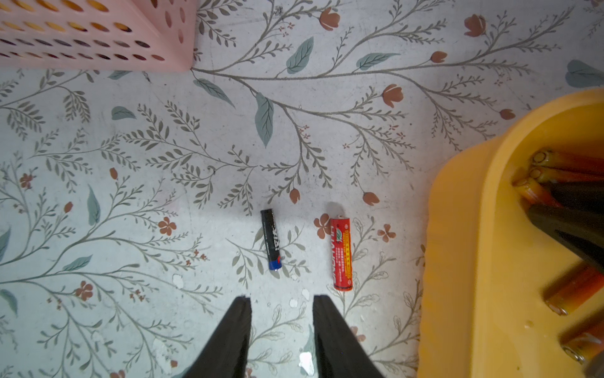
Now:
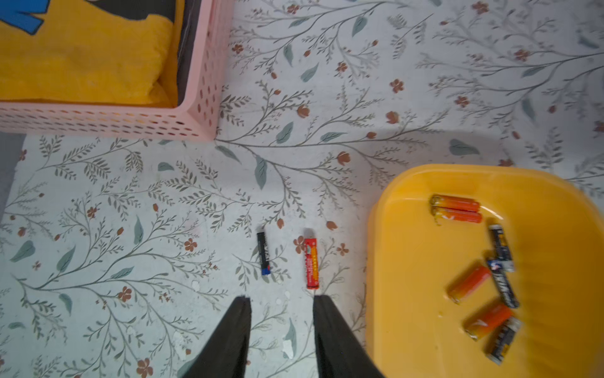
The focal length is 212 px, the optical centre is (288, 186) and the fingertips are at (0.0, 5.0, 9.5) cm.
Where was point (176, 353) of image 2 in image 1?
[159, 365]
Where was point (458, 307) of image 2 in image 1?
[560, 317]
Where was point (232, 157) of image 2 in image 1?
[221, 97]
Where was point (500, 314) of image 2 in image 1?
out of view
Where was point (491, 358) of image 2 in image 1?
out of view
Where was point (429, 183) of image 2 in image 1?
[553, 130]
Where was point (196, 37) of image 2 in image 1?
out of view
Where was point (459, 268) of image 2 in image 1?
[563, 264]
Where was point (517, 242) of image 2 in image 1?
out of view
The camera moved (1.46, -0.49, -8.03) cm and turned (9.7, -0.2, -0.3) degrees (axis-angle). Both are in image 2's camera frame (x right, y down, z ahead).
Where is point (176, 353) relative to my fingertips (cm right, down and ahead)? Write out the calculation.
Match in image 1: (159, 365)
Lens distortion: small
Corrected for the turn = (159, 365) rotated by (-9.7, 0.2, 0.3) degrees = (135, 436)
Shift in y = 436 - 353 = 83 px
Pixels from centre = 436 - 186 = 250 px
Depth = (focal length * move down - pixels from centre * move ahead) / shift = (212 * (-0.49) - 250 * (-8.03)) / 83 = (-103.88 - (-2007.5)) / 83 = 1903.62 / 83 = 22.9 cm
Right of the camera ≈ -11.9 cm
Down from the camera ≈ 16.9 cm
From the fingertips = (right, down, depth) - fingertips = (-11.9, 16.9, 22.9) - (0.0, 5.0, 9.5) = (-11.9, 11.9, 13.4) cm
Would the fingertips close on that exact spot? no
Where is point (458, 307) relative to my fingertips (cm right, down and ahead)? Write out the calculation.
Match in image 1: (560, 317)
Lens distortion: small
Corrected for the turn = (560, 317) rotated by (-9.7, 0.2, 0.3) degrees = (598, 376)
Shift in x = 598 - 458 = 140 px
Pixels from centre = 598 - 288 = 310 px
Depth = (focal length * move right - pixels from centre * move ahead) / shift = (212 * 1.46 - 310 * (-8.03)) / 140 = (309.52 - (-2489.3)) / 140 = 2798.82 / 140 = 20.0 cm
Right of the camera ≈ 16.2 cm
Down from the camera ≈ 10.7 cm
From the fingertips = (right, down, depth) - fingertips = (16.2, 10.7, 20.0) - (0.0, 5.0, 9.5) = (16.2, 5.7, 10.5) cm
Would the fingertips close on that exact spot? no
